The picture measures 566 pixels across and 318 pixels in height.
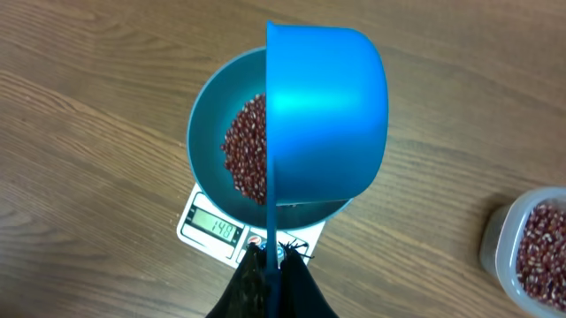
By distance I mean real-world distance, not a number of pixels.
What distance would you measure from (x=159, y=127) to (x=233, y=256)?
0.19 m

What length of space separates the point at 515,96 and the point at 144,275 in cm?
49.7

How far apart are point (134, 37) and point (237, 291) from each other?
1.420 ft

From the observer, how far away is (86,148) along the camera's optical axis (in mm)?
377

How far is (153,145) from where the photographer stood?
0.37 metres

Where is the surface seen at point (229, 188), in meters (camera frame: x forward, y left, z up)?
(0.291, 0.052, -0.031)

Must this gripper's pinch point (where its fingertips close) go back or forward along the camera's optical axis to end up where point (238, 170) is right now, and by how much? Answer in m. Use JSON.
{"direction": "forward", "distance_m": 0.209}

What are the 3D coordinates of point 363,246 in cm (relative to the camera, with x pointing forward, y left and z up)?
(33.0, -9.5, -10.2)

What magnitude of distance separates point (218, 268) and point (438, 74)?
0.36 m

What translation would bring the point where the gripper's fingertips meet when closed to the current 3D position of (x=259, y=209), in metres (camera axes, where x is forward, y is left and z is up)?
(0.192, 0.021, -0.017)

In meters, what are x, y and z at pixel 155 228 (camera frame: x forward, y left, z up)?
(0.353, 0.155, -0.087)

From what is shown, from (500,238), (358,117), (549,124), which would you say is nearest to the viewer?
(358,117)

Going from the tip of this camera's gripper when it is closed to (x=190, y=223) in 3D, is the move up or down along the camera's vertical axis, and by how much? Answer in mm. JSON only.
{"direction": "down", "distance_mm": 41}

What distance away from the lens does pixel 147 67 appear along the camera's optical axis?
38.8 cm

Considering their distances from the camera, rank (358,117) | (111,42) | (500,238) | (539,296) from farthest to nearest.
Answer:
(111,42) → (539,296) → (500,238) → (358,117)

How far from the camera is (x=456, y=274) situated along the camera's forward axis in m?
0.32

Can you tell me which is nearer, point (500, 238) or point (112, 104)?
point (500, 238)

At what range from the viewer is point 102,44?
0.40 metres

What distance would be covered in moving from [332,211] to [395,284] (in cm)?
15.2

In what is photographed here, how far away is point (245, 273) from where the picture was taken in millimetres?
73

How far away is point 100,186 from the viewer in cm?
36.7

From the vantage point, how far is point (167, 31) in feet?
1.29

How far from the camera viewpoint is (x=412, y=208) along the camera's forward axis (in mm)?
332

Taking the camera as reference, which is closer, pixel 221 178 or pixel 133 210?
pixel 221 178

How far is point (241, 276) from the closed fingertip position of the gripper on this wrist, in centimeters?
2.6

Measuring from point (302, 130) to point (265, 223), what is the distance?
0.17 metres

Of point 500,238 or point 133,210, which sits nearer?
point 500,238
